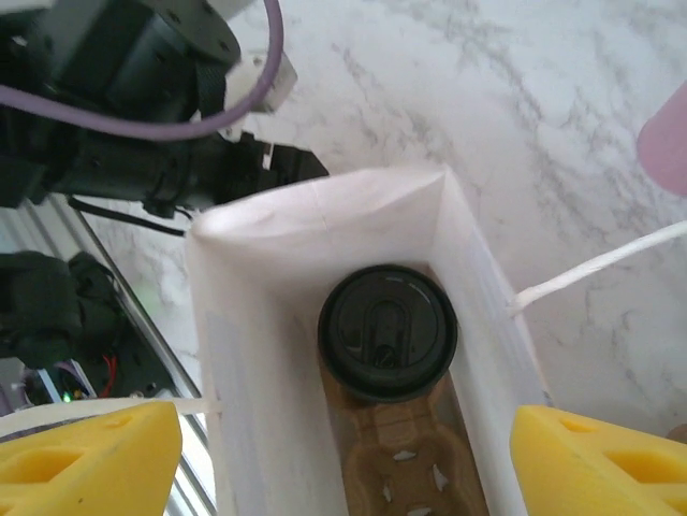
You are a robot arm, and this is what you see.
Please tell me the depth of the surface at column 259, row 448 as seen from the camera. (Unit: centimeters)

19.1

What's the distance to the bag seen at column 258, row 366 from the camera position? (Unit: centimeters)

21.6

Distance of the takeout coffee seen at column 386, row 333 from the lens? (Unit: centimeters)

25.6

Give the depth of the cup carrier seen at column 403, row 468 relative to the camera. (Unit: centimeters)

37.4

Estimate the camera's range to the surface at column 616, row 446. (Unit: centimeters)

7.0

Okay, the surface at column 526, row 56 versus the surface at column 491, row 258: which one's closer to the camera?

surface at column 491, row 258

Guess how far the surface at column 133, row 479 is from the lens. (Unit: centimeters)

7.6

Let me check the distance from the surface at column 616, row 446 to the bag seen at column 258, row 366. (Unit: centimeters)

17.2

